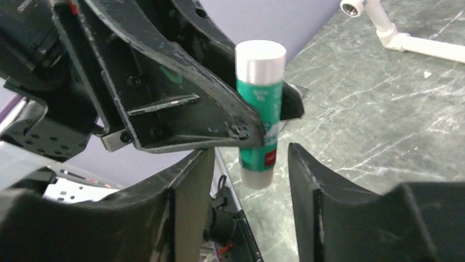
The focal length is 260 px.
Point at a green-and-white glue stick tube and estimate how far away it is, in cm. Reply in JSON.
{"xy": [260, 53], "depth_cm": 10.1}
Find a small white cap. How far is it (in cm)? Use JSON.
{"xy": [256, 180], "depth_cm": 12.7}
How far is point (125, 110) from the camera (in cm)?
13.8
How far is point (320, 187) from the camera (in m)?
0.081
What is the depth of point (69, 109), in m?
0.209
